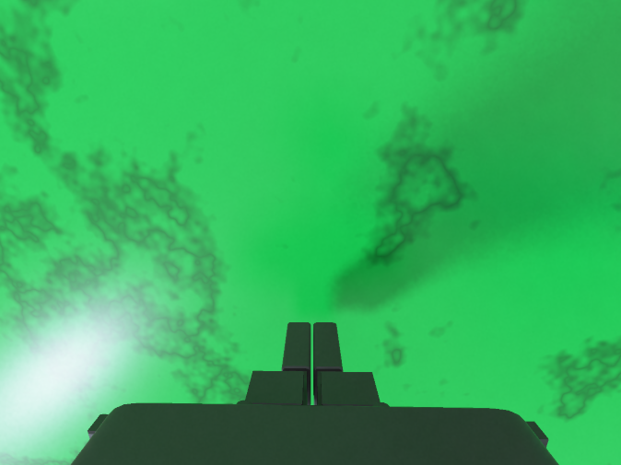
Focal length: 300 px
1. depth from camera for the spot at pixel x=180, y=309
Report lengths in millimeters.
~141 millimeters
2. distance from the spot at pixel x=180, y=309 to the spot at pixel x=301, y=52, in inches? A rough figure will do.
~5 inches
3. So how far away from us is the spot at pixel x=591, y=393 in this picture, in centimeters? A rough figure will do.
~15 centimeters
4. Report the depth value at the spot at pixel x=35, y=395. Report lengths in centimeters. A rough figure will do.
~16 centimeters
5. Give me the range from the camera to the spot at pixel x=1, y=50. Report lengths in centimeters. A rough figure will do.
~11 centimeters
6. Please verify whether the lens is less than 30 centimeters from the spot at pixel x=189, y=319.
yes
